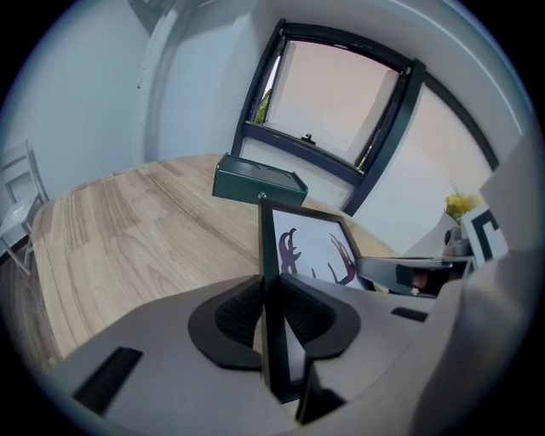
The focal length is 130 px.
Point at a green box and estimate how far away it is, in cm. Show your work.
Position in the image: (261, 182)
Edge pixels: (214, 173), (306, 196)
Size in the image = sqrt((306 - 214)^2 + (196 - 173)^2) = 95 px
Real size ≈ 24.0 cm
Depth = focal length * real size / size in the image = 130 * 24.0 / 95 = 32.8 cm
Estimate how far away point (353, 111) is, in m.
0.62
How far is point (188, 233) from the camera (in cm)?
19.6
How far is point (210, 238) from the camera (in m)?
0.21
